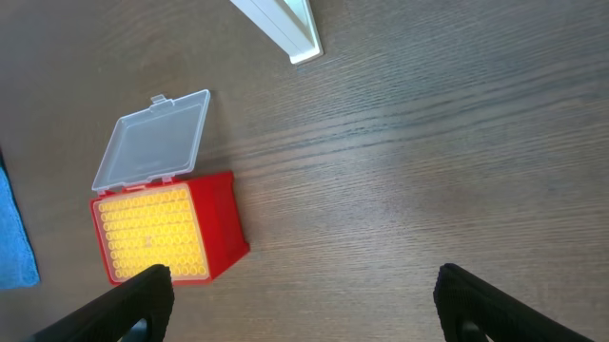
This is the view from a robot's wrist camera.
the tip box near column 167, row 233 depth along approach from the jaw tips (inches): 5.4
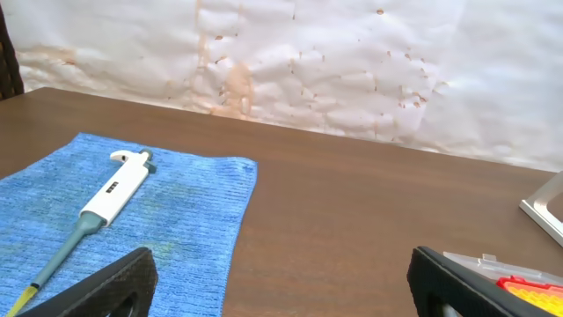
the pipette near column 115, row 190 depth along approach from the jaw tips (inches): 7.8
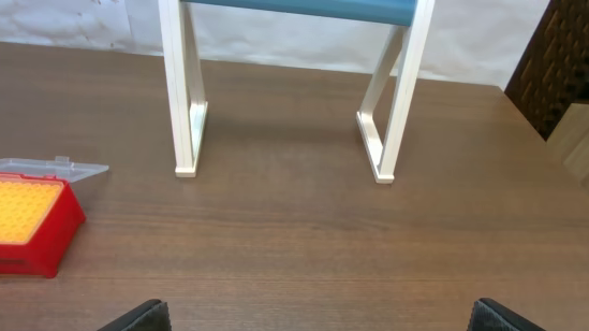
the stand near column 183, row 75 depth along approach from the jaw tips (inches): 13.8
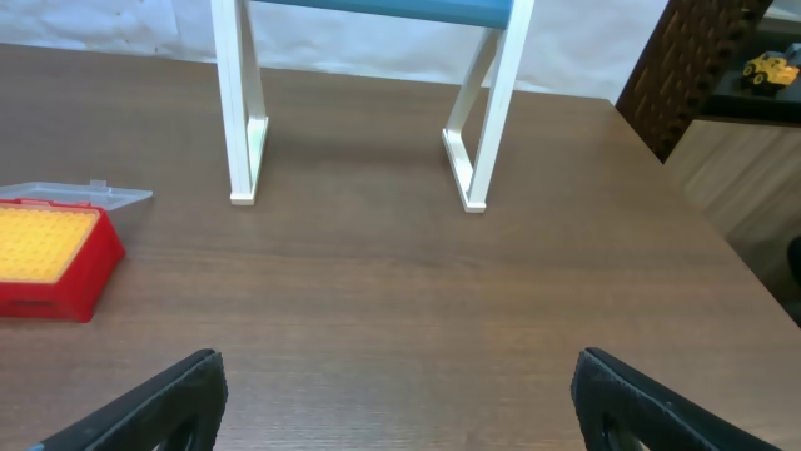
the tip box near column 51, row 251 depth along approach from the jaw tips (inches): 8.3
